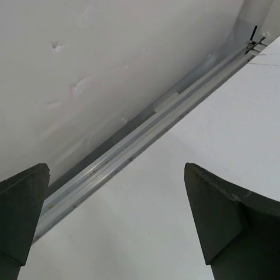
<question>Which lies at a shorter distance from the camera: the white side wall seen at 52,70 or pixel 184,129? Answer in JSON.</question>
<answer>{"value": "white side wall seen at 52,70"}</answer>
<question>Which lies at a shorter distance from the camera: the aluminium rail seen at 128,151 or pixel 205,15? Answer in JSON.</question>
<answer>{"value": "aluminium rail seen at 128,151"}</answer>
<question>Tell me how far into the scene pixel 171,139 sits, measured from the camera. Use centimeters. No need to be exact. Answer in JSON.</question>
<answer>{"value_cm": 35}</answer>
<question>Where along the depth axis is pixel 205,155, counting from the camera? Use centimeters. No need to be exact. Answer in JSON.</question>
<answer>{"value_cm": 33}</answer>
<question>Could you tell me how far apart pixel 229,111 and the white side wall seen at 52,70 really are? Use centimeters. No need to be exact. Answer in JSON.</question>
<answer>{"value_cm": 28}</answer>
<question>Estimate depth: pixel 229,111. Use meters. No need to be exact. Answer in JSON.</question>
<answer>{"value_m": 0.38}</answer>
